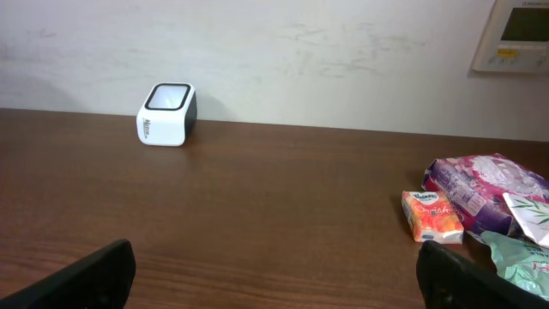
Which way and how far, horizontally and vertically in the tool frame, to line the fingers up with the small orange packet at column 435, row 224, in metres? 0.190 metres to the right, 0.138 metres down.
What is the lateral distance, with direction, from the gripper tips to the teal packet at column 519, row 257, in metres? 0.240 metres to the right.
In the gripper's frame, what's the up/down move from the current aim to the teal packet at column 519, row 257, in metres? 0.132 metres down.
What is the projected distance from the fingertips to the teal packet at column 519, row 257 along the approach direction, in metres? 0.133 metres.
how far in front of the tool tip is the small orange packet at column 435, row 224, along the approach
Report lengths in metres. 0.189 metres.
